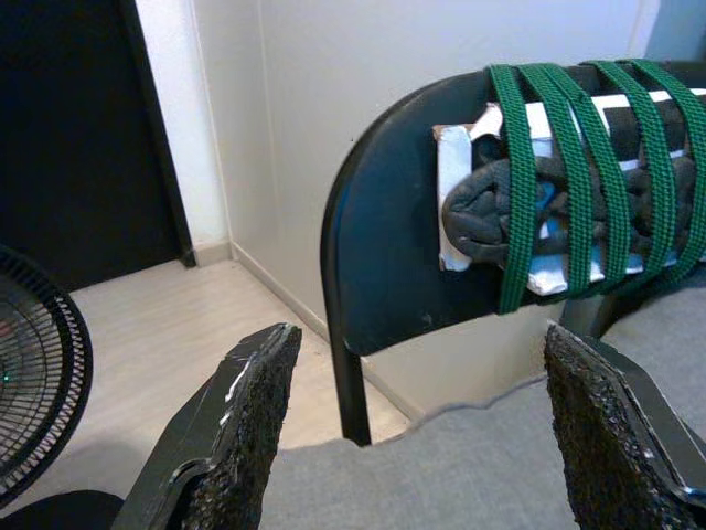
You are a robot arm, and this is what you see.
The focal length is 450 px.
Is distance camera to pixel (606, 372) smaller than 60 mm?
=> no
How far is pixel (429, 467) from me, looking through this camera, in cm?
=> I'd estimate 25.0 cm.
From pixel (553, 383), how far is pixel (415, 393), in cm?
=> Around 76.5 cm, point to point.
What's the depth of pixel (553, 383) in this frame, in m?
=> 0.102 m from the camera.
